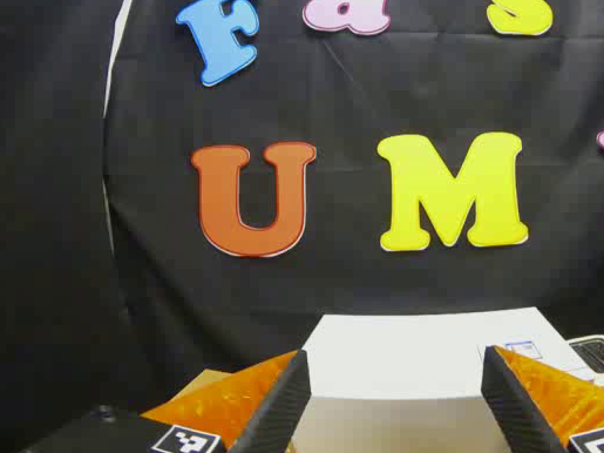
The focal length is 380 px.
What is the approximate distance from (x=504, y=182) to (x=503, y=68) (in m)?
0.309

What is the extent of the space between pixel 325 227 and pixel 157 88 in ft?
1.919

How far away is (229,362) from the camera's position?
2.862ft

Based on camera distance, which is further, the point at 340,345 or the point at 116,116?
the point at 116,116

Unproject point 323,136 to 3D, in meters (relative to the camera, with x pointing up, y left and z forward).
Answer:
(0.222, -0.041, 0.801)

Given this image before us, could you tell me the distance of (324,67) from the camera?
78.7 centimetres

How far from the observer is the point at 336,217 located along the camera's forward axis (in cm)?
80.4

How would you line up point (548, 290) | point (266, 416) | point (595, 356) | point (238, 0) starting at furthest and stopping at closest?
point (238, 0) > point (548, 290) > point (595, 356) > point (266, 416)

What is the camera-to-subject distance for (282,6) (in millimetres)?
792

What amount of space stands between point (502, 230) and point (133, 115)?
94.3 cm

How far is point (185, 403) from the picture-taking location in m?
0.106

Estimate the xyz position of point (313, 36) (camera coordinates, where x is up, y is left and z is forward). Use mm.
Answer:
(501, -2, 784)

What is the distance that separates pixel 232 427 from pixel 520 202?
2.619 ft

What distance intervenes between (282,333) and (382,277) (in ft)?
0.901

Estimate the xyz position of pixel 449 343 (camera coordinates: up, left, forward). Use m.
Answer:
(-0.191, -0.195, 0.471)

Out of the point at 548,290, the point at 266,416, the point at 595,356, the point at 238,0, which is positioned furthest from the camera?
the point at 238,0

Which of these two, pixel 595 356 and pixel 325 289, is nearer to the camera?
pixel 595 356

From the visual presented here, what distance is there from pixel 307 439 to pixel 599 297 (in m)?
0.746

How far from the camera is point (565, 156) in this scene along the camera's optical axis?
674 mm

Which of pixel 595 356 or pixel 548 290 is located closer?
pixel 595 356

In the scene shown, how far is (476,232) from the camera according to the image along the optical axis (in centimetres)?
73.9

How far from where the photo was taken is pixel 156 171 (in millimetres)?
861

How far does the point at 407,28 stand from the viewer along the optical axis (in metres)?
0.734
